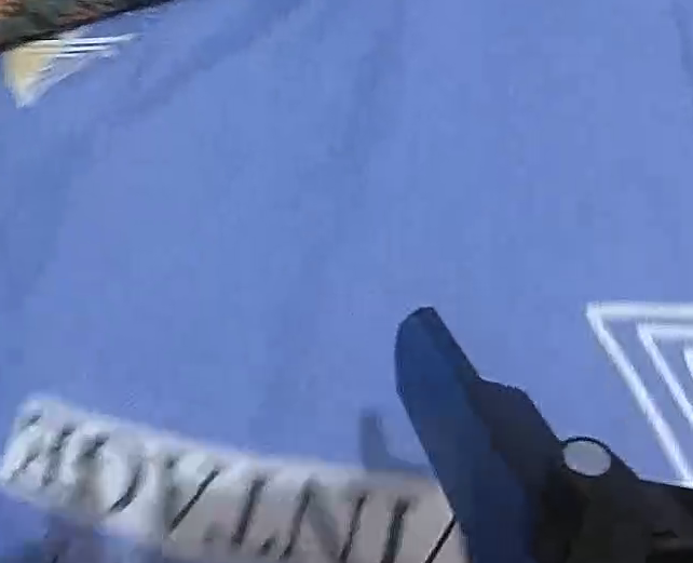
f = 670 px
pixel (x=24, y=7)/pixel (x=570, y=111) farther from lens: Pixel (x=24, y=7).
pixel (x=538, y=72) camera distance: 10 in.
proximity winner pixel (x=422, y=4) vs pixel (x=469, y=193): Pixel (x=469, y=193).
